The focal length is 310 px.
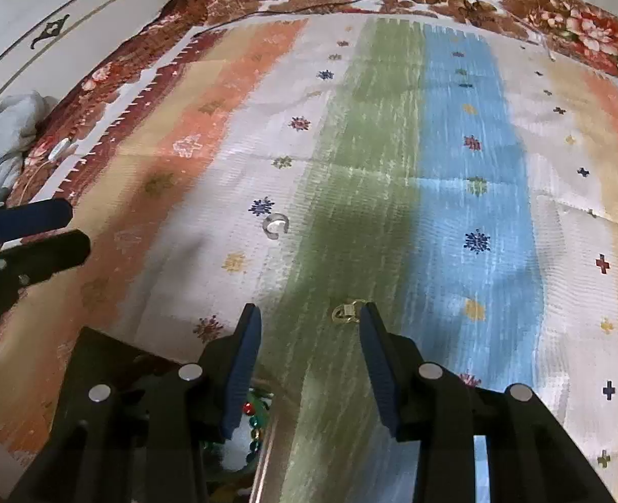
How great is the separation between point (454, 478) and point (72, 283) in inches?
13.74

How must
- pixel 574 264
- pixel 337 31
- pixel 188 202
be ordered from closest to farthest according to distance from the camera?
1. pixel 574 264
2. pixel 188 202
3. pixel 337 31

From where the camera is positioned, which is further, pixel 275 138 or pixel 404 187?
pixel 275 138

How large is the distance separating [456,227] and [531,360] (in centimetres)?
12.5

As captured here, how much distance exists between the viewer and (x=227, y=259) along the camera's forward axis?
255mm

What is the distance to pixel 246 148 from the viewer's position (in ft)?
1.055

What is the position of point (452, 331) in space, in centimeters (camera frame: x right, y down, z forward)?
(10.0, 5.7, 19.7)

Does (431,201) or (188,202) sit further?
(188,202)

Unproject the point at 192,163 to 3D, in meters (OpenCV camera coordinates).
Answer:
(-0.131, -0.098, 0.323)

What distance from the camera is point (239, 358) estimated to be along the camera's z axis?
9.0cm

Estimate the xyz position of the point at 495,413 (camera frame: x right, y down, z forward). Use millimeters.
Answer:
(50, 44, 64)

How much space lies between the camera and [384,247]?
24.0cm

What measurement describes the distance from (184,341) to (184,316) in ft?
0.069

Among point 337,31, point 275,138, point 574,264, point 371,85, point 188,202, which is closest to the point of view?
point 574,264

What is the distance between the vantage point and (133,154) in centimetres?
35.9

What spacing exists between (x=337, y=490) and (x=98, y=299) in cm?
25.6

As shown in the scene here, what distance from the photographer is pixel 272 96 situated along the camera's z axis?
364 millimetres

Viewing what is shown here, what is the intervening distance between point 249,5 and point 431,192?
70.2 centimetres

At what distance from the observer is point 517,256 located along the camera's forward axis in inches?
8.46

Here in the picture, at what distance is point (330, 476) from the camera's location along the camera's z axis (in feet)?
0.527

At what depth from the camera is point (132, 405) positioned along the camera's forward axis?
0.222 feet

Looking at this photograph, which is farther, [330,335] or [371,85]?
[371,85]

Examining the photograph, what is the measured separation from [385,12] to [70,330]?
71.3 cm
